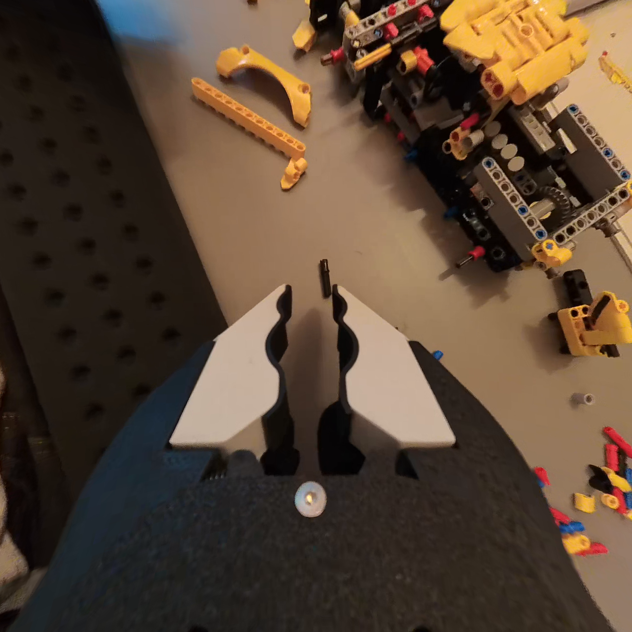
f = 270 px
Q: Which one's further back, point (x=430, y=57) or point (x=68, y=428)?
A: Point (x=430, y=57)
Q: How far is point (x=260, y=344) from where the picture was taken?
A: 3.7 in
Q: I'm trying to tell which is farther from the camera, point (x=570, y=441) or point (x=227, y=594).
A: Point (x=570, y=441)
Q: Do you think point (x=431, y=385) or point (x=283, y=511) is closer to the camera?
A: Point (x=283, y=511)
